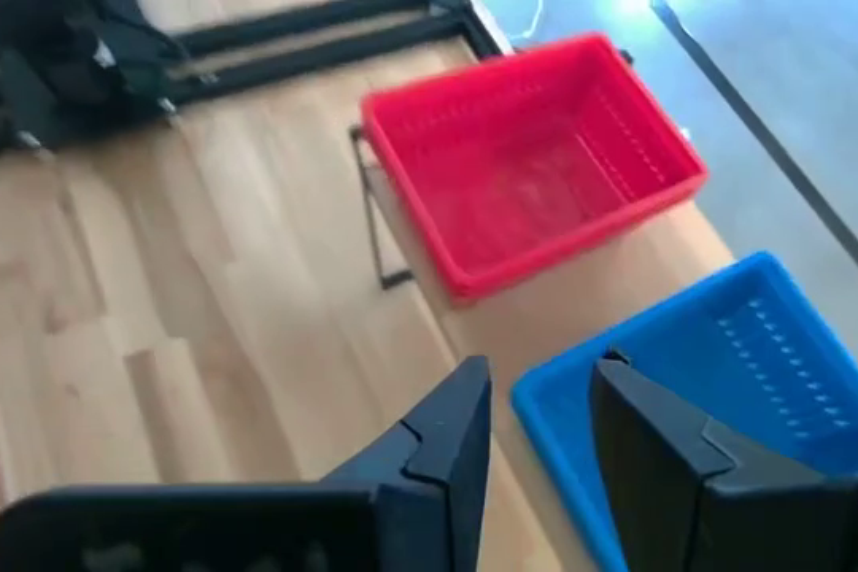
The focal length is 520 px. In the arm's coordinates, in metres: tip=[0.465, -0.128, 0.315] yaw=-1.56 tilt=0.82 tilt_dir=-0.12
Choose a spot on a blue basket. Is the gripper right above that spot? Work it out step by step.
Blue basket: pixel (723, 396)
Spot straight below the gripper: (448, 490)
Error right in the picture ~ 0.145 m
Error up in the picture ~ 0.042 m
Picture right, in the arm's axes = (cos(yaw), sin(yaw)) = (cos(-1.56), sin(-1.56)) = (0.011, -1.000)
Picture up, in the arm's axes = (-sin(yaw), cos(yaw)) = (1.000, 0.011)
Move = error right * picture right + error up * picture up = 0.145 * (0.011, -1.000) + 0.042 * (1.000, 0.011) = (0.044, -0.145) m
Target = tip + move = (0.465, -0.128) + (0.044, -0.145) = (0.509, -0.273) m
Distance to move = sqrt(0.044**2 + (-0.145)**2) = 0.152 m
Lined up (within 0.02 m)? 0.152 >= 0.02, so no
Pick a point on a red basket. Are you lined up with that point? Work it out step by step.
Red basket: pixel (523, 159)
Spot straight below the gripper: (448, 490)
Error right in the picture ~ 0.032 m
Error up in the picture ~ 0.199 m
Picture right, in the arm's axes = (cos(yaw), sin(yaw)) = (cos(-1.56), sin(-1.56)) = (0.011, -1.000)
Picture up, in the arm's axes = (-sin(yaw), cos(yaw)) = (1.000, 0.011)
Move = error right * picture right + error up * picture up = 0.032 * (0.011, -1.000) + 0.199 * (1.000, 0.011) = (0.199, -0.030) m
Target = tip + move = (0.465, -0.128) + (0.199, -0.030) = (0.664, -0.158) m
Distance to move = sqrt(0.199**2 + (-0.030)**2) = 0.201 m
Lined up (within 0.02 m)? 0.201 >= 0.02, so no
